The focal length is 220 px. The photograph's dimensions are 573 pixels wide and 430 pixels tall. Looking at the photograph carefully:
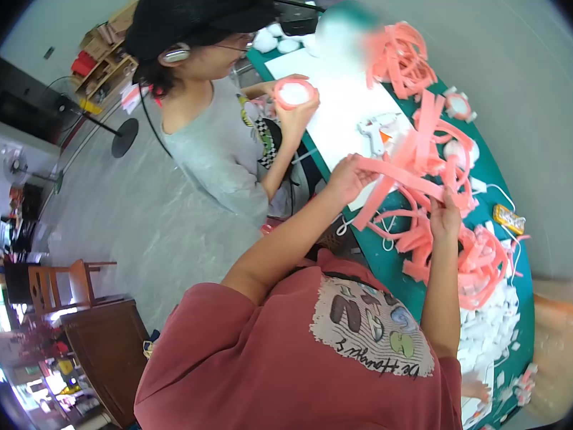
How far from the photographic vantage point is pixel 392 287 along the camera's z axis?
1.672 feet

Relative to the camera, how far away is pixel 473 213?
18.72 inches

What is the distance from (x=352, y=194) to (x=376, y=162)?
0.309 feet

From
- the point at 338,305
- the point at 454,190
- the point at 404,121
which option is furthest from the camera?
the point at 404,121

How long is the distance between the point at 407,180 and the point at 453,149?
0.286 metres

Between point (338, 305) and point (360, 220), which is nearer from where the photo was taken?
point (338, 305)

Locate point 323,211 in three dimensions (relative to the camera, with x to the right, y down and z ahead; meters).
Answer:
(0.063, -0.006, 0.372)

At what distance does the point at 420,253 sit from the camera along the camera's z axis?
1.552 ft

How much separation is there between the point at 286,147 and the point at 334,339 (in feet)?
1.349

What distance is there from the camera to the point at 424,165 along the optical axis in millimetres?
457

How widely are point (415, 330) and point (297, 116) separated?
0.466m

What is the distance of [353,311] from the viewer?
0.718 feet

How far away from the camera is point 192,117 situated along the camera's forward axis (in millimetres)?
331

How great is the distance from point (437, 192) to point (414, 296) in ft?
0.950

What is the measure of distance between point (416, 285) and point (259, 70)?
2.820 feet

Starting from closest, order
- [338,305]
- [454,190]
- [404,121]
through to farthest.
[338,305], [454,190], [404,121]

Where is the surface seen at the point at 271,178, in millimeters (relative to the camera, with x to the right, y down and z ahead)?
(-36, -87, 523)

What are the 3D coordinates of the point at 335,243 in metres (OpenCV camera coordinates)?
(0.279, 0.163, 1.221)

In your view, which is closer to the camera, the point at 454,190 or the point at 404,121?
the point at 454,190

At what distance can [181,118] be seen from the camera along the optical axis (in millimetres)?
326

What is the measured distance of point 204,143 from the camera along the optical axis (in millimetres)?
338

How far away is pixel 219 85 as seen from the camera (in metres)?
0.401

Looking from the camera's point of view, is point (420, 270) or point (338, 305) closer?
point (338, 305)
